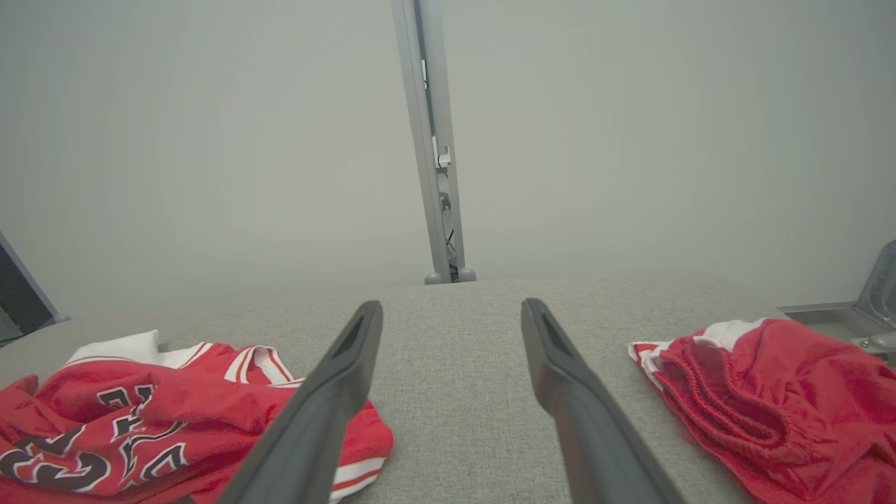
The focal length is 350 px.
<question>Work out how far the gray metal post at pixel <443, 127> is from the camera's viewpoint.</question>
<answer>64.4 centimeters</answer>
